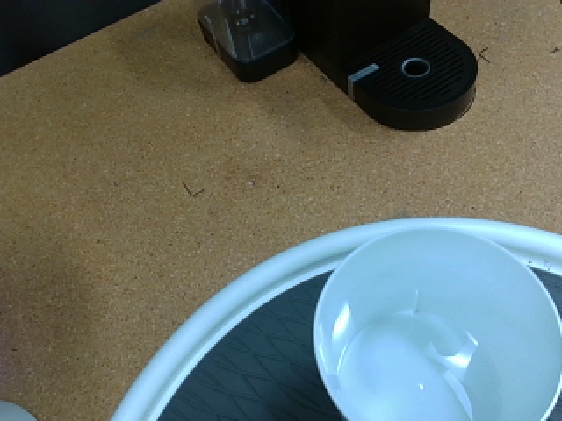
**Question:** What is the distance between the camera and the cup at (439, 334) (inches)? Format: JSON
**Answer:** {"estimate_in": 8.9}

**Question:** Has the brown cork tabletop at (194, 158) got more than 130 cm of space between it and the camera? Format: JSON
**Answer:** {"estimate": false}

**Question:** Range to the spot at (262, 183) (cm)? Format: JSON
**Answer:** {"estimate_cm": 51.9}

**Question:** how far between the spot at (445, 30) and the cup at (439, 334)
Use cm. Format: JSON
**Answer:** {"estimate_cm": 42.2}

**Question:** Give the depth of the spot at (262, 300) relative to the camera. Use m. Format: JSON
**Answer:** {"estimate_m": 0.257}

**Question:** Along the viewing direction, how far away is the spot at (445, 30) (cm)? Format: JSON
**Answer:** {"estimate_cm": 56.0}

